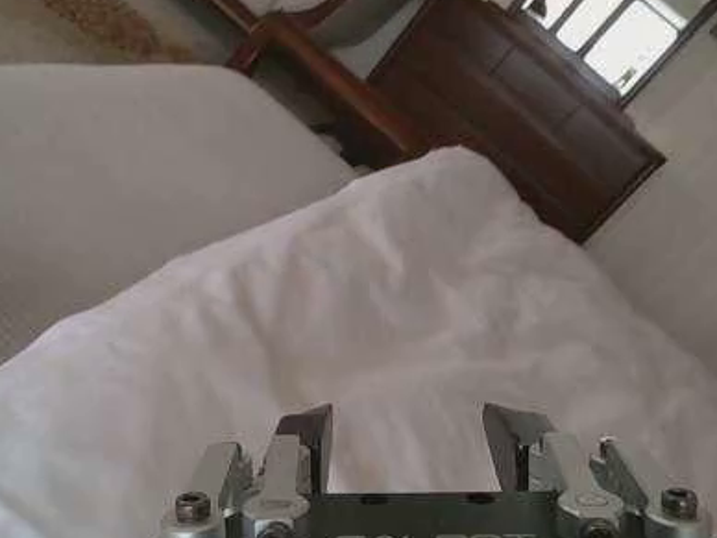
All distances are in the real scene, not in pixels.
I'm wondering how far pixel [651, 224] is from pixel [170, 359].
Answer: The distance is about 333.5 cm.
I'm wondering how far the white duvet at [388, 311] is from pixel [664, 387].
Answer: The distance is about 66.5 cm.
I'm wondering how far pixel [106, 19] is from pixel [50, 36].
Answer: The distance is about 41.5 cm.
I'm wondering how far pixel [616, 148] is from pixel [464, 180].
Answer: The distance is about 184.2 cm.
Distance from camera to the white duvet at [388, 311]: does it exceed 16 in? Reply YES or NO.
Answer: YES
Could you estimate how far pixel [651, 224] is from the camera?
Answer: Roughly 337.3 cm from the viewpoint.
